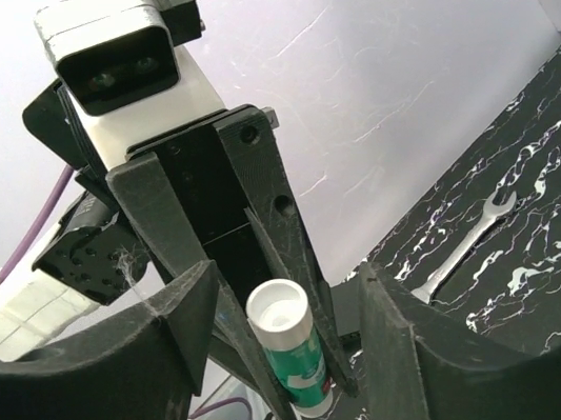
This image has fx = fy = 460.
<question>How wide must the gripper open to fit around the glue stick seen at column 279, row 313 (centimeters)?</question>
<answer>Something like 1.8 centimeters.</answer>
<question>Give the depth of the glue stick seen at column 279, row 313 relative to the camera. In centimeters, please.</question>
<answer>14.4 centimeters or so.</answer>
